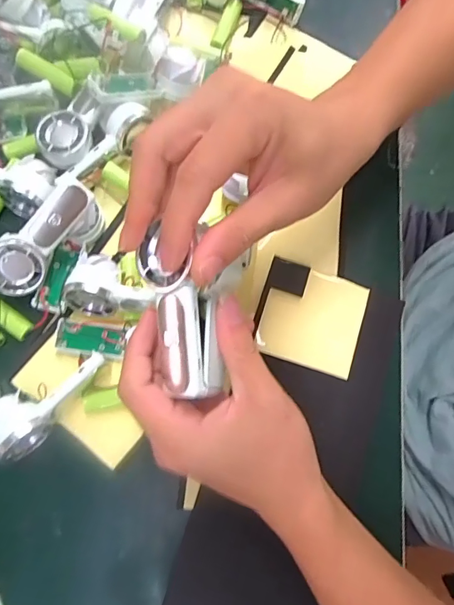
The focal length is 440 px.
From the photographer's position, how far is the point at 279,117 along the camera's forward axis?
0.679ft

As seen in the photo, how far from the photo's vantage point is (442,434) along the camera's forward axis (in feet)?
1.361

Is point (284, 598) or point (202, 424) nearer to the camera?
point (202, 424)

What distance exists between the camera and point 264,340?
34.1cm

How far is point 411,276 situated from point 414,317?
0.053m

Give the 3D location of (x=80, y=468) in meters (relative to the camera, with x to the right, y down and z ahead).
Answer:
(-0.117, 0.133, 0.347)

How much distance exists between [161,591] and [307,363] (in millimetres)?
192

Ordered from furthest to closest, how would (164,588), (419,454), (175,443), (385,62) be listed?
(419,454)
(164,588)
(385,62)
(175,443)

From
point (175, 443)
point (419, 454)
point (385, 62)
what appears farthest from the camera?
point (419, 454)

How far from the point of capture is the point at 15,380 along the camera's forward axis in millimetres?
325

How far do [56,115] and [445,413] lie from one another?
0.423 meters

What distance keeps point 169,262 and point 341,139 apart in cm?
11.2

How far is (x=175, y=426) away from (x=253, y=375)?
0.053 m

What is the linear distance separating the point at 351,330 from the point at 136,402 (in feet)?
0.635

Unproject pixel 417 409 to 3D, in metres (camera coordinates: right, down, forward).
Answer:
(0.188, 0.107, 0.439)

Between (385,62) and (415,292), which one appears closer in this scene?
(385,62)

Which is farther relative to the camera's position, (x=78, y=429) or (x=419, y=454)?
(x=419, y=454)

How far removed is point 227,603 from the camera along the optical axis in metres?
0.342

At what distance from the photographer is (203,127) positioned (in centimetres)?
21.8

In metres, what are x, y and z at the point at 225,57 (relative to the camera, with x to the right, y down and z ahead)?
(-0.002, -0.211, 0.393)

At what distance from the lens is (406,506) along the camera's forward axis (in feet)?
1.468

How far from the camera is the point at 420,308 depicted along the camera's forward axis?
45.3 cm

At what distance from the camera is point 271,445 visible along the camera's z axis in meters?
0.237
